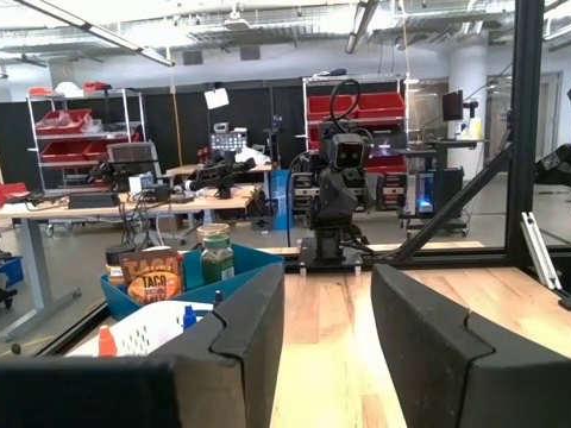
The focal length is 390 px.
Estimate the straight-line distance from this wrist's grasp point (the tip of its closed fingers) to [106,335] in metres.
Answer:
0.27

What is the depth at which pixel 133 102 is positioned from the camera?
489.8 cm

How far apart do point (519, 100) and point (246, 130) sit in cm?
436.1

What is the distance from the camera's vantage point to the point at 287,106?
15.553ft

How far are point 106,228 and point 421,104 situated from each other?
425.4 cm

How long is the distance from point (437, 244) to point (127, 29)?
520.1 centimetres

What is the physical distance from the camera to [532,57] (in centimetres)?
65.7

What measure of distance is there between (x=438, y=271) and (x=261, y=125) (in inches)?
170.27

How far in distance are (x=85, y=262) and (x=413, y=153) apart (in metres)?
3.41

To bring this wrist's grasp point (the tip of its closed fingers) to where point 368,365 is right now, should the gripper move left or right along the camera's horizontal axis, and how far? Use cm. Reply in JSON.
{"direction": "right", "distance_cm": 8.4}

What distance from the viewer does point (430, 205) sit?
4109mm

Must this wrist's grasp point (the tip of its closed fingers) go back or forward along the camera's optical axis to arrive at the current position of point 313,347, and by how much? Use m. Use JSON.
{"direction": "forward", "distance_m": 0.385}

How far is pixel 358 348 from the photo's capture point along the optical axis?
483 mm

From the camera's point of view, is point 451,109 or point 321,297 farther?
point 451,109

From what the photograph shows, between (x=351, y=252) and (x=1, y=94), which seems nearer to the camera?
(x=351, y=252)

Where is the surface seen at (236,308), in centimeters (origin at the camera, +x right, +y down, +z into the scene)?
(-1.0, 1.9, 7.7)

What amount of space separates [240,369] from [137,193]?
2.40 metres

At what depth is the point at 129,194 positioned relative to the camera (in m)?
2.37

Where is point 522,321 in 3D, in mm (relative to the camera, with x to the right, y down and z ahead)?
(330, 150, 523)

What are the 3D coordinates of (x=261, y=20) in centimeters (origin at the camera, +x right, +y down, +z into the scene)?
(-29.9, -237.2, 473.7)

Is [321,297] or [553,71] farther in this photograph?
[553,71]

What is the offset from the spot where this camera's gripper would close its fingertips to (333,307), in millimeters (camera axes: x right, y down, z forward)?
(64, 128, 499)

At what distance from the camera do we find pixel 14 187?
2.50 m

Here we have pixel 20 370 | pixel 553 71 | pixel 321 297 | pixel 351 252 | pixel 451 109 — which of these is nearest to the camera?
pixel 20 370

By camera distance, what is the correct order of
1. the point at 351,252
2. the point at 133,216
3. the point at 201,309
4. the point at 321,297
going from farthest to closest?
1. the point at 133,216
2. the point at 351,252
3. the point at 321,297
4. the point at 201,309

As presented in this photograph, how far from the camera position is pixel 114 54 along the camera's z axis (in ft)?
16.52

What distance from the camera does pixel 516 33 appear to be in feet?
2.19
